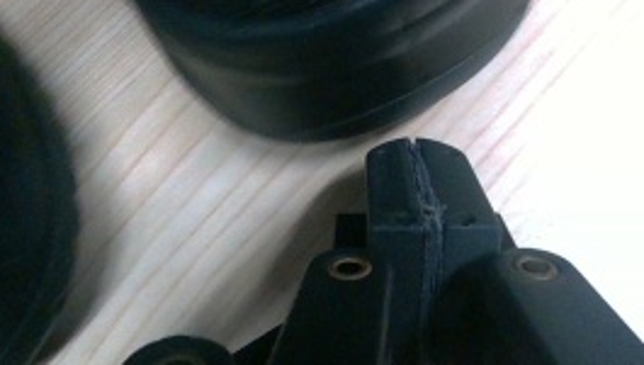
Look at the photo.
Question: Depth estimate for the spot at (280,278), please.
a: 11.3 cm b: 18.6 cm
Answer: a

Question: is the spot at (458,295) further away than 3.8 cm from cam
a: No b: Yes
Answer: b

Question: Say the depth of the spot at (409,307).
a: 3.5 cm b: 5.2 cm c: 8.0 cm d: 12.1 cm
Answer: c

Question: Which is farther away in this picture, the spot at (61,25) or the spot at (387,193)?
a: the spot at (61,25) b: the spot at (387,193)
Answer: a

Question: Estimate the distance from the camera to the spot at (171,142).
a: 12.5 cm b: 18.0 cm
Answer: a

Question: The spot at (506,351) is how far from the camera?
a: 12.7 cm b: 7.1 cm
Answer: b

Question: What's the distance between the spot at (280,278) and the spot at (61,25)?
a: 4.6 cm b: 8.7 cm
Answer: b

